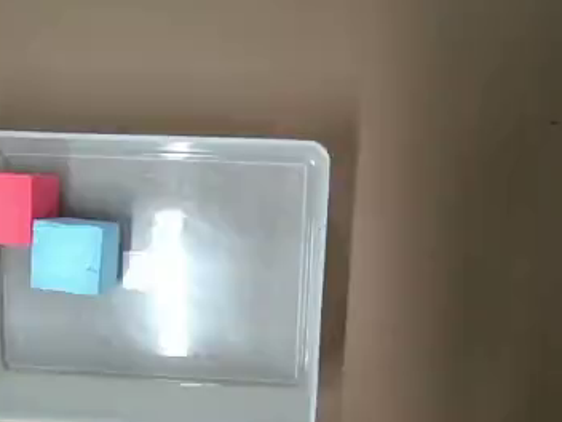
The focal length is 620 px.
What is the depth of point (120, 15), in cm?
56.4
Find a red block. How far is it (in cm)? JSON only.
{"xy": [2, 203], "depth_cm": 53.1}
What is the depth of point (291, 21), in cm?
55.6
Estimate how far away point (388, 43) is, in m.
0.555
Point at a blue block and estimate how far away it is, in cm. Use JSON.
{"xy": [75, 253], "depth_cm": 53.6}
